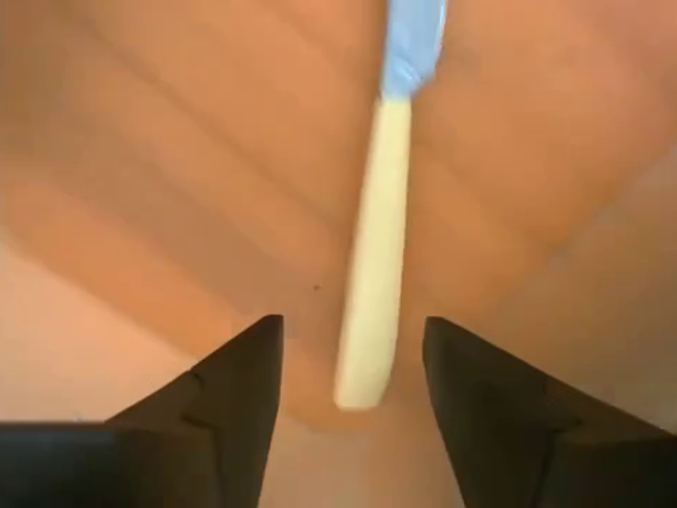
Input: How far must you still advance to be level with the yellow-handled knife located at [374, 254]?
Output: 2.0 inches
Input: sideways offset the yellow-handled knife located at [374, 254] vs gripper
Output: 0.3 inches right
